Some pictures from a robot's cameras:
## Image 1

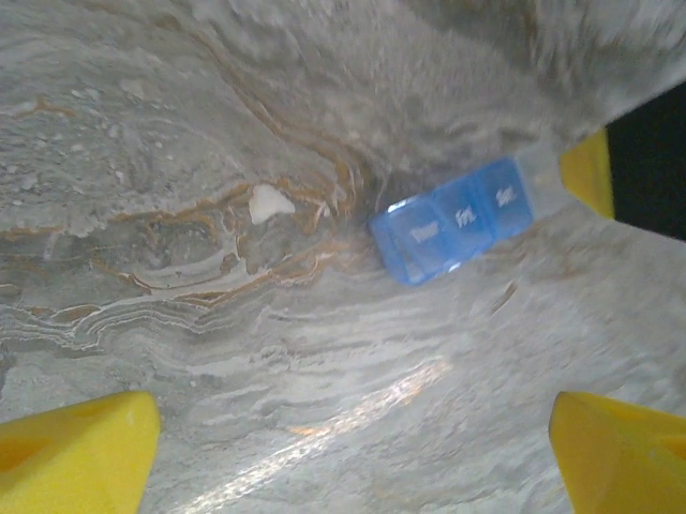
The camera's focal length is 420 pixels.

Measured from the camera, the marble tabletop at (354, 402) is 22 cm away.
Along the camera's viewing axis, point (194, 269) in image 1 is 19 cm out.
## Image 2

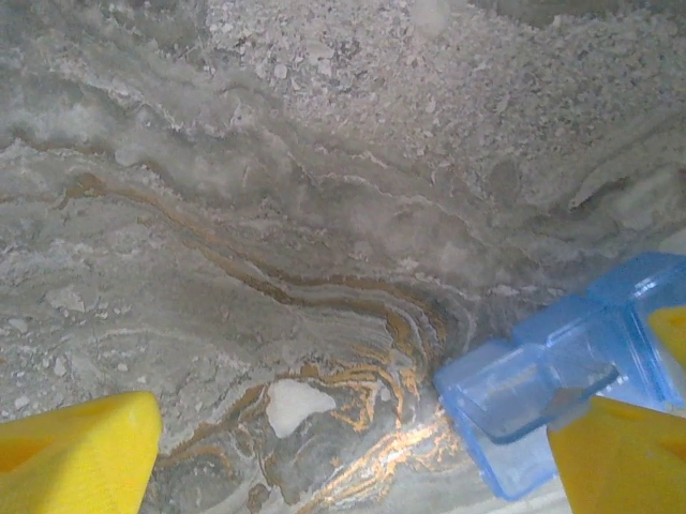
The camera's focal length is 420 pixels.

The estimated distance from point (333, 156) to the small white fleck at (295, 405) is 8 cm.
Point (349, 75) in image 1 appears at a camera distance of 22 cm.
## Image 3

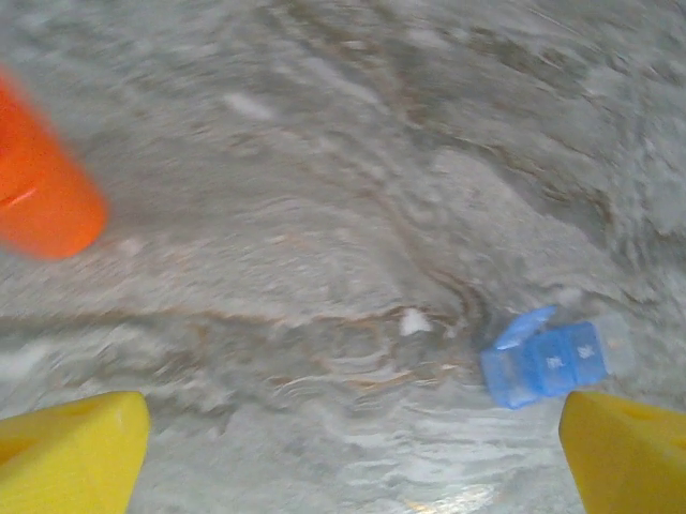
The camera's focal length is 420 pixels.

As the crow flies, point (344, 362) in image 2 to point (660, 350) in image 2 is 9 cm.
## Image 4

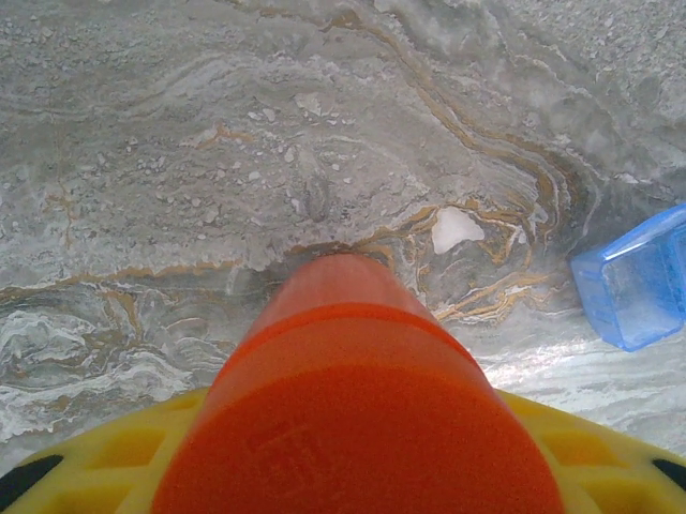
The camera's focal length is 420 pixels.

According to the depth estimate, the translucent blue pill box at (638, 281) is 16 cm from the camera.
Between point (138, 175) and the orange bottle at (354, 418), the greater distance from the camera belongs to point (138, 175).
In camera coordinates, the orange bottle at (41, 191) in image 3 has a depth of 16 cm.
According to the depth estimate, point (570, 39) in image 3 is 37 cm from the camera.
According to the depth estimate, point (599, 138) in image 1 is 15 cm from the camera.
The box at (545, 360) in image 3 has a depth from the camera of 27 cm.
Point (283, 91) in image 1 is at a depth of 20 cm.
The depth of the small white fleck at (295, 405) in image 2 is 13 cm.
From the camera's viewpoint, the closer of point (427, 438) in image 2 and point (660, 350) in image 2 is point (660, 350) in image 2.
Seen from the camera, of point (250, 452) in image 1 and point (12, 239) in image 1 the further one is point (250, 452) in image 1.
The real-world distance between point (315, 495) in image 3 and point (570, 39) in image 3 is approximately 42 cm.
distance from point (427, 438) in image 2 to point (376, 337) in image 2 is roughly 4 cm
